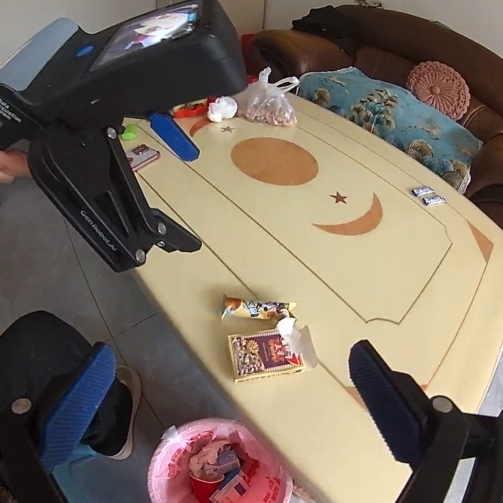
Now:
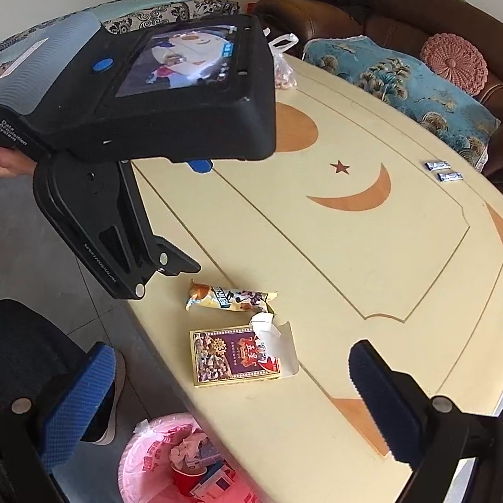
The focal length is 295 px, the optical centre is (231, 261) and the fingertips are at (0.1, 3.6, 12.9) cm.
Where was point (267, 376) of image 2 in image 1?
[292, 369]
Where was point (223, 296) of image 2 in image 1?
[253, 307]
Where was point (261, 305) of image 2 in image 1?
[285, 312]
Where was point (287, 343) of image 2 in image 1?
[307, 342]
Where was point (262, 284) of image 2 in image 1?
[281, 296]
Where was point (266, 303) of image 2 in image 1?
[288, 310]
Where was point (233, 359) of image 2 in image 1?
[265, 356]
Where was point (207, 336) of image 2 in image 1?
[243, 339]
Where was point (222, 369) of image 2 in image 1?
[257, 365]
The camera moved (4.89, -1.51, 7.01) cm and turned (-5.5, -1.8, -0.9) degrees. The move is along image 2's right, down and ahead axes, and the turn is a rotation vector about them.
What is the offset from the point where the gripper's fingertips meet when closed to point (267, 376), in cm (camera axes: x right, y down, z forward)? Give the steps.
Same point in image 1: (292, 369)
Lens distortion: small
Corrected for the turn = (292, 369) rotated by (5.5, 1.8, 0.9) degrees = (298, 339)
Shift in y = 339 − 376 = -37 px
Pixels from centre = 339 − 261 = 78 px
Depth = (focal length × move down − pixels from centre × move ahead) ÷ shift = (295 × (-1.51) − 78 × 7.01) ÷ (-37) = (-445.45 − 546.78) ÷ (-37) = -992.23 ÷ (-37) = 26.8 cm
Right of the camera ≈ 3.5 cm
Down from the camera ≈ 11.1 cm
Offset = (right, down, depth) − fingertips = (3.5, 11.1, 26.8) − (0.1, 3.6, 12.9) = (3.4, 7.5, 13.9) cm
Would closing now pinch that exact spot? no
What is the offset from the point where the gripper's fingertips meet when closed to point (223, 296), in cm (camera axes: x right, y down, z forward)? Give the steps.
Same point in image 1: (253, 307)
Lens distortion: small
Corrected for the turn = (253, 307) rotated by (5.5, 1.8, 0.9) degrees = (262, 279)
Shift in x = 262 − 223 = 39 px
Pixels from centre = 262 − 231 = 31 px
Depth = (focal length × move right − pixels from centre × move ahead) ÷ shift = (295 × 4.89 − 31 × 7.01) ÷ 39 = (1442.55 − 217.31) ÷ 39 = 1225.24 ÷ 39 = 31.4 cm
Right of the camera = (x − centre x) × depth ÷ focal length = (223 − 231) × 31.4 ÷ 295 = -0.9 cm
Down from the camera = (y − centre y) × depth ÷ focal length = (296 − 261) × 31.4 ÷ 295 = 3.7 cm
Offset = (right, down, depth) − fingertips = (-0.9, 3.7, 31.4) − (0.1, 3.6, 12.9) = (-1.0, 0.1, 18.5) cm
Would closing now pinch that exact spot? no
